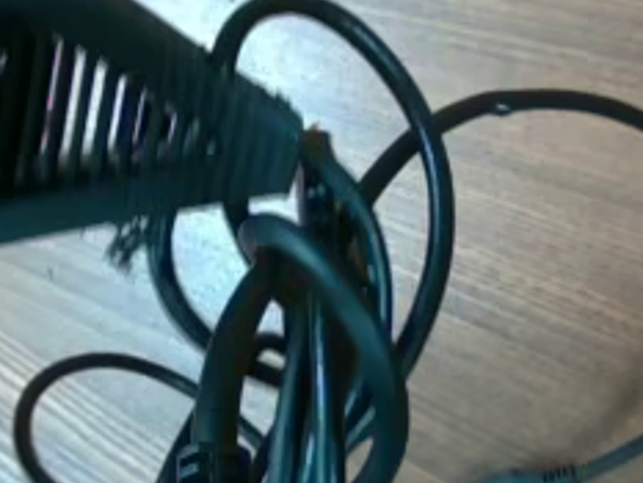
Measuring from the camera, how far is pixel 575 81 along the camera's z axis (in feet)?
1.305

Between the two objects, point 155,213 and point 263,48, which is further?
point 263,48

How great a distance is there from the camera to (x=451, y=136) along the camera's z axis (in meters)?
0.412

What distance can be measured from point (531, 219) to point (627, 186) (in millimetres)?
40

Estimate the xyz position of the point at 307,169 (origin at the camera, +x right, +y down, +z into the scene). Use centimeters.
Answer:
(-0.3, -1.4, 17.9)

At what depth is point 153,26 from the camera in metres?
0.168

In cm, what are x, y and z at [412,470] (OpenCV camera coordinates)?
(3.7, 9.6, 38.2)

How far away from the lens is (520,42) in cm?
41.1

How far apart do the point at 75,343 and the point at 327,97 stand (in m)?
0.181

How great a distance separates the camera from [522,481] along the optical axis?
1.176ft

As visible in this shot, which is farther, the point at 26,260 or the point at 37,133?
the point at 26,260

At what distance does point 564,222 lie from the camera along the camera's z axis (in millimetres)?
385

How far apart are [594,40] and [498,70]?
0.041m

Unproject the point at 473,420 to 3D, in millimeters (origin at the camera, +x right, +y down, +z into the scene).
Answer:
(62, 74, 378)

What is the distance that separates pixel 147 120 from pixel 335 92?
0.897ft

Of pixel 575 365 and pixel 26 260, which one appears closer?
pixel 575 365

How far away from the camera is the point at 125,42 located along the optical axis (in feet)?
0.543

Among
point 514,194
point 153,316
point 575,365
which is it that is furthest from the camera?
point 153,316

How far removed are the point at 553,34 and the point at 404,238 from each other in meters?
0.111

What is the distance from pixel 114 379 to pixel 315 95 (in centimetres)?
17.4

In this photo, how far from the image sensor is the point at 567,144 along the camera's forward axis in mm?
393

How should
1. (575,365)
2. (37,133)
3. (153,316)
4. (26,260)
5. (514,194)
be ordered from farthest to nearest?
(26,260) > (153,316) > (514,194) > (575,365) > (37,133)

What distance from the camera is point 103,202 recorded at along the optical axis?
173 millimetres
